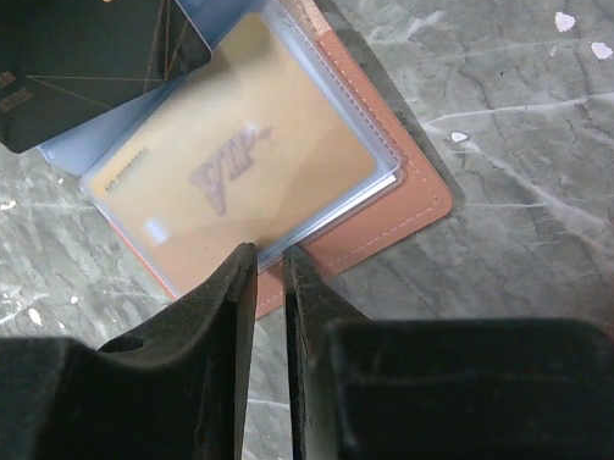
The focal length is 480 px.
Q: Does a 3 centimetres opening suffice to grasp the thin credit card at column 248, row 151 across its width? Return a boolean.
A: False
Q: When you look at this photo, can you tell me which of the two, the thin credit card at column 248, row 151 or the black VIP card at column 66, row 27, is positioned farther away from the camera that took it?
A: The thin credit card
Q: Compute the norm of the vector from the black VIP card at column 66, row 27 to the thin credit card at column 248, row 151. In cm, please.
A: 5.7 centimetres
